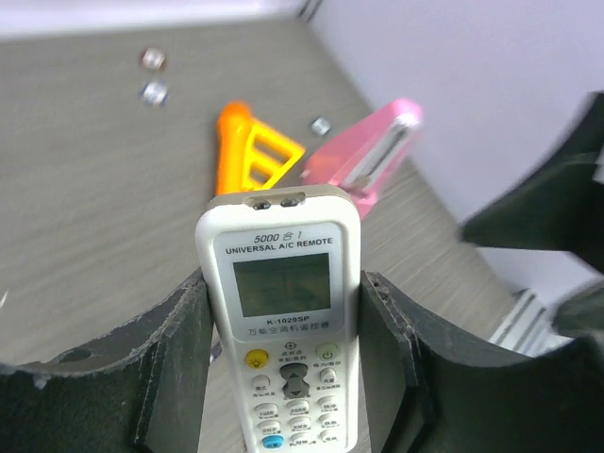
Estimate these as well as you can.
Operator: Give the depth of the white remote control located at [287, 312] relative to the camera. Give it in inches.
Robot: 5.3
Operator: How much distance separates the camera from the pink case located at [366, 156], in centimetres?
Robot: 52.7
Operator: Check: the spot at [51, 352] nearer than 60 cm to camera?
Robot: yes
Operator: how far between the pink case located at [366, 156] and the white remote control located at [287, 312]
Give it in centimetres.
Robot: 42.0
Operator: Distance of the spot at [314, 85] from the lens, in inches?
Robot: 30.0
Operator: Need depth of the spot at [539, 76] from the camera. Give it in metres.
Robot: 0.623
